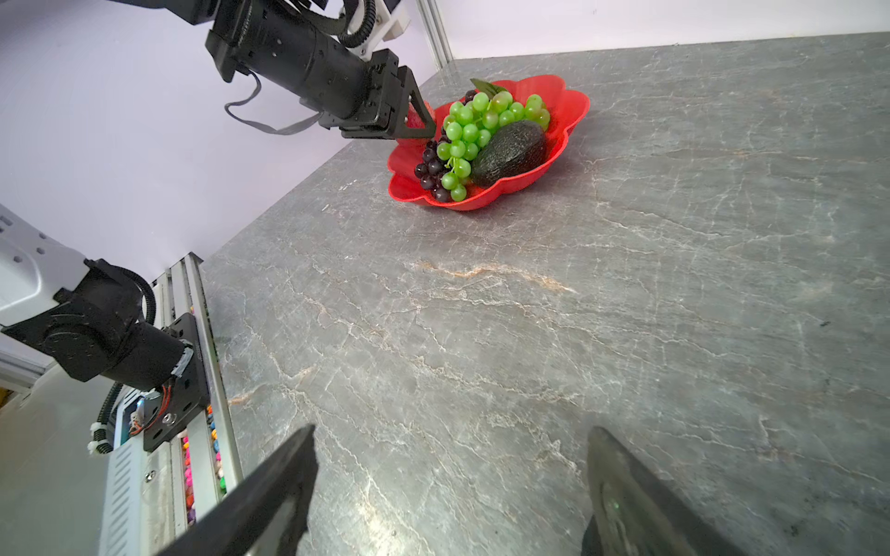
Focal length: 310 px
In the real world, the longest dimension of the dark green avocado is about 0.08 m.
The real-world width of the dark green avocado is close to 0.05 m.
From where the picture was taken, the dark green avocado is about 0.33 m away.
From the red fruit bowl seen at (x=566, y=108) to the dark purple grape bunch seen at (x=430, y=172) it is 0.18 m.
